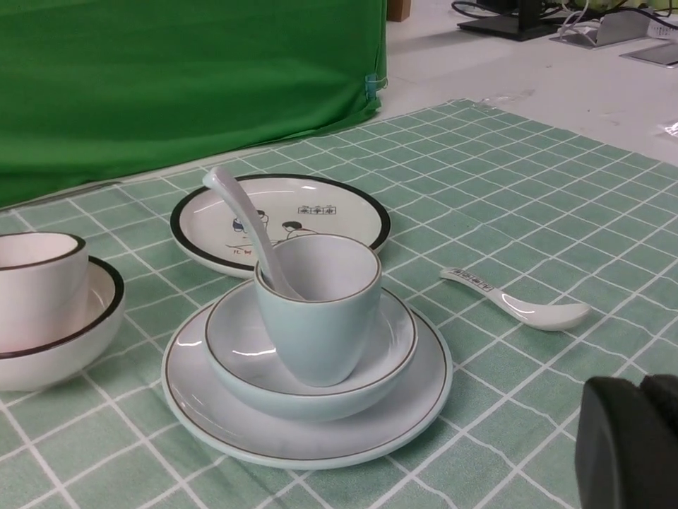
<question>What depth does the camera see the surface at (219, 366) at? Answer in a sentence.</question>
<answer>The surface at (219, 366) lies at roughly 13.6 inches from the camera.</answer>
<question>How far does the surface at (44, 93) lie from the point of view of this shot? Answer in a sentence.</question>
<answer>Relative to the camera, the surface at (44, 93) sits at a depth of 23.5 inches.</answer>
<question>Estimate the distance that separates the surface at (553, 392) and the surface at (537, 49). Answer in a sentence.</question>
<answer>Measured in 3D, the distance from the surface at (553, 392) to the surface at (537, 49) is 43.6 inches.</answer>
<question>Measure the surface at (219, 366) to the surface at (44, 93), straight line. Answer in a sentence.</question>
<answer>The distance from the surface at (219, 366) to the surface at (44, 93) is 15.0 inches.</answer>
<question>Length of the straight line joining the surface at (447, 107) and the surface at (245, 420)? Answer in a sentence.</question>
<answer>Measured in 3D, the distance from the surface at (447, 107) to the surface at (245, 420) is 27.8 inches.</answer>
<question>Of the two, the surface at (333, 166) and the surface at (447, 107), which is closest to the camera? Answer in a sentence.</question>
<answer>Comparing how far the surface at (333, 166) and the surface at (447, 107) are from the camera, the nearer is the surface at (333, 166).</answer>
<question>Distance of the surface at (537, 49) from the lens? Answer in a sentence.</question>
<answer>From the lens, the surface at (537, 49) is about 53.0 inches away.</answer>
